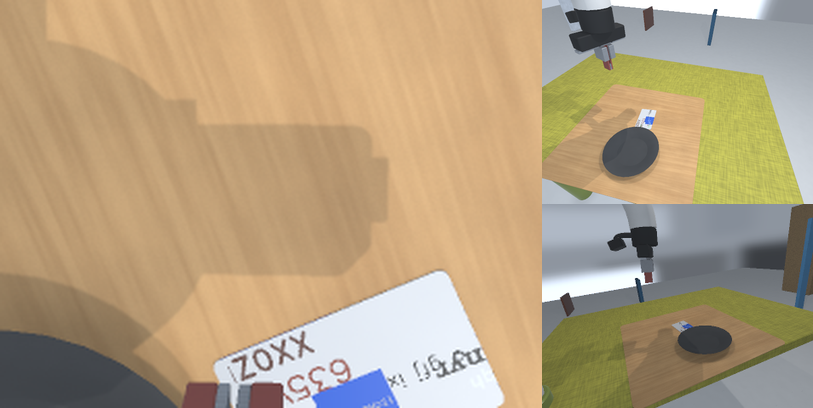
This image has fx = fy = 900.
The card at column 371, row 375 and the spot at column 1, row 263 are 130 millimetres apart.
The spot at column 429, row 311 and the spot at column 218, row 129 are 92 millimetres apart.
The vector from the spot at column 421, row 346 to the spot at column 439, row 320 has a length of 12 millimetres.
The 3D distance between the spot at column 373, row 187 and the spot at column 489, row 355 comes to 71 millimetres.
The card at column 371, row 375 lies at roughly 310 millimetres from the camera.
The camera is separated from the spot at column 429, row 311 by 301 millimetres.
